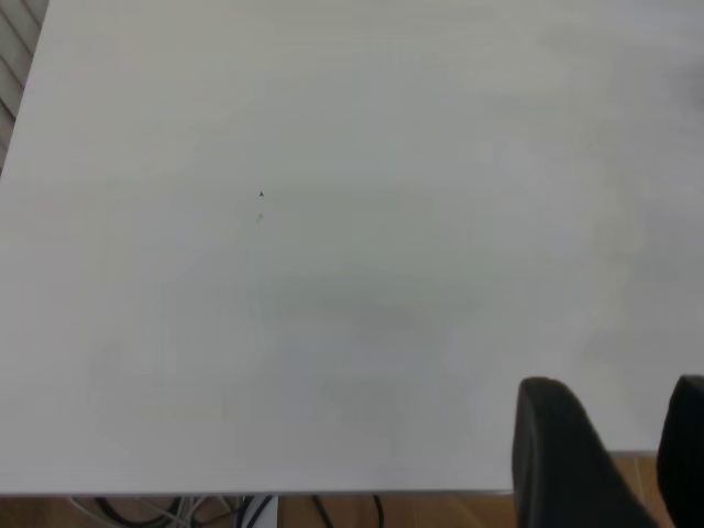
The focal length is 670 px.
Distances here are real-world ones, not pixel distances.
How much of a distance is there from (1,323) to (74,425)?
0.10 meters

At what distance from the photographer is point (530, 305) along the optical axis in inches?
20.08

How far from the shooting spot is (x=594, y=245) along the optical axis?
20.89 inches

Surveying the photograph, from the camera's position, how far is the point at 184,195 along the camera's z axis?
56.0cm

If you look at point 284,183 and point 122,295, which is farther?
point 284,183

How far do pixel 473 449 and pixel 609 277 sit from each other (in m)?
0.17

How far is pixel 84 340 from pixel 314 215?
199 mm

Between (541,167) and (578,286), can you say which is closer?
(578,286)

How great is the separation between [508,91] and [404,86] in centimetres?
9.2

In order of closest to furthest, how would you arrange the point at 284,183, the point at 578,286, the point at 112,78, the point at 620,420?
the point at 620,420, the point at 578,286, the point at 284,183, the point at 112,78

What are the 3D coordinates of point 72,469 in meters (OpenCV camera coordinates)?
(-0.197, 0.135, 0.466)

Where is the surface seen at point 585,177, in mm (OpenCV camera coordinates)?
(186, -78, 558)

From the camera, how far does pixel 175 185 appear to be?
1.852 ft

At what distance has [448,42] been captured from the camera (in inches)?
24.63

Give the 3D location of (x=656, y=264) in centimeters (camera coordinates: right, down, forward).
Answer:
(22.8, -0.6, 52.2)

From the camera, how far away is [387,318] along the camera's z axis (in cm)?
50.8

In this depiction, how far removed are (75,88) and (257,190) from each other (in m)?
0.20

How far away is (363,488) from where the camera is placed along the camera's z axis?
1.497ft

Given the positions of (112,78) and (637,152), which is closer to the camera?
(637,152)

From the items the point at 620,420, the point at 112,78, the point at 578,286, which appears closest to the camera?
the point at 620,420

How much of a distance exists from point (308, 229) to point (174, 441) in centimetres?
19.0

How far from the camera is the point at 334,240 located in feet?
1.77

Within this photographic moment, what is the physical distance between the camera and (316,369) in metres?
0.49
